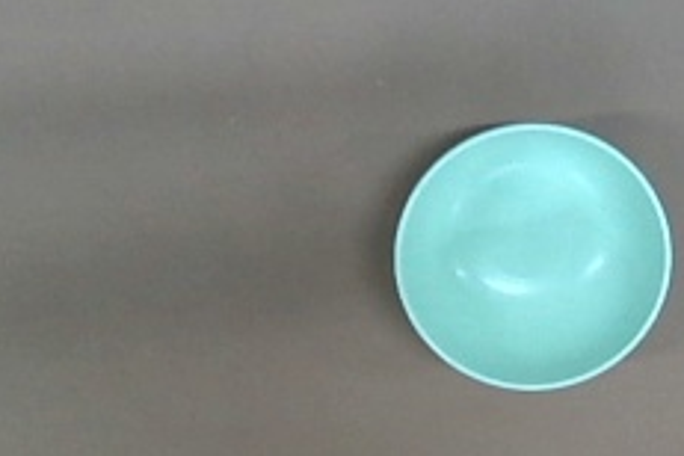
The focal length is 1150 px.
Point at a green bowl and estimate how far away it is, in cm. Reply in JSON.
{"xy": [534, 259], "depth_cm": 60.0}
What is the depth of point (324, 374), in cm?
61.6
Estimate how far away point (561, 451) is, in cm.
62.5
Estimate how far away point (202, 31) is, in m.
0.58
